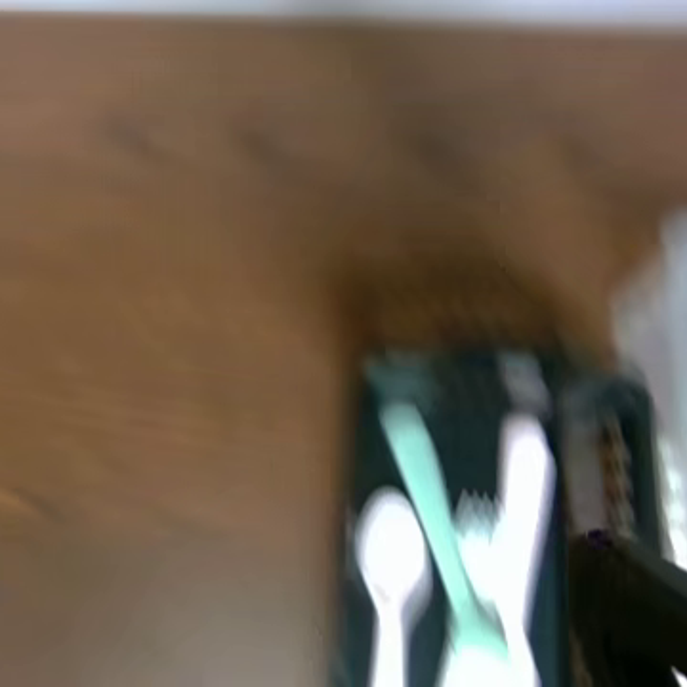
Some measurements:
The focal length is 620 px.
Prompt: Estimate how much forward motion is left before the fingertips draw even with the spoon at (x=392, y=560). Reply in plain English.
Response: For the fingertips to be even with the spoon at (x=392, y=560), the arm must advance 17.7 centimeters.

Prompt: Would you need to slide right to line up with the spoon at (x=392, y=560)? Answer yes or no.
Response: Yes

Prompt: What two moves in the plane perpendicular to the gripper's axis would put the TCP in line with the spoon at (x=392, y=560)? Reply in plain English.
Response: The in-plane displacement from the gripper axis to the spoon at (x=392, y=560) amounts to 6.7 centimeters to the right and 17.8 centimeters down.

